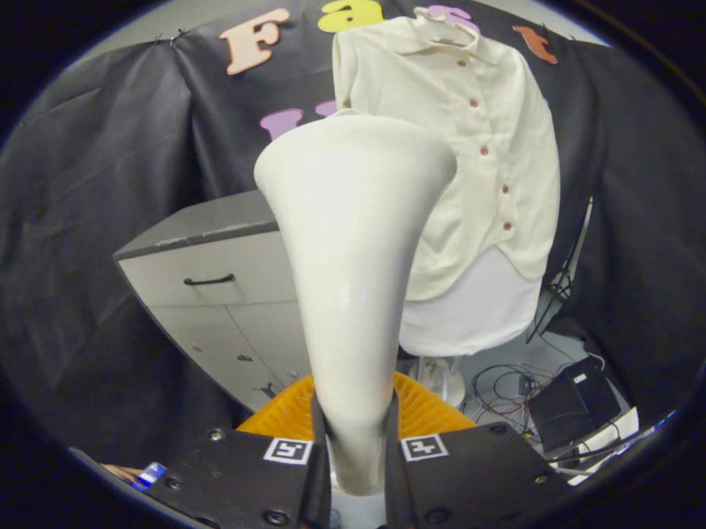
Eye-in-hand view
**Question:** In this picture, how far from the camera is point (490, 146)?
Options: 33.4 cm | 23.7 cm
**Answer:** 33.4 cm

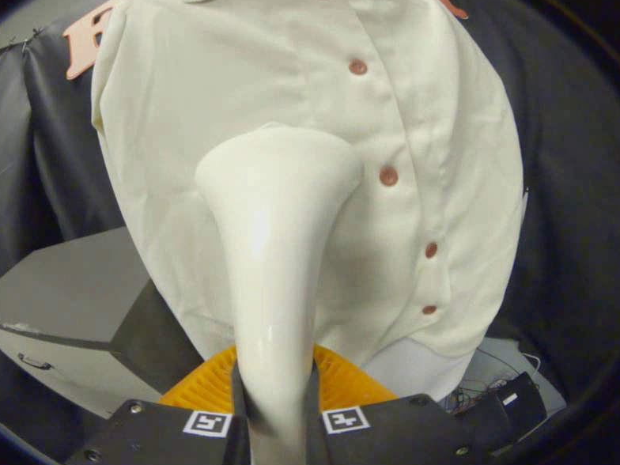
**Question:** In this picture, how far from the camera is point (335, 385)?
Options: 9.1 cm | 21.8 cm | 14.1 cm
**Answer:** 9.1 cm

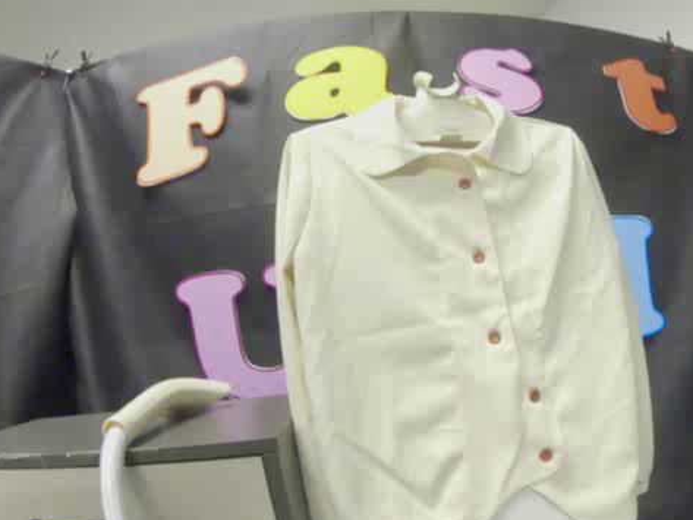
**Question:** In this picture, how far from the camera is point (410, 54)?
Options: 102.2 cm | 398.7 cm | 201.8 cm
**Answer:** 102.2 cm

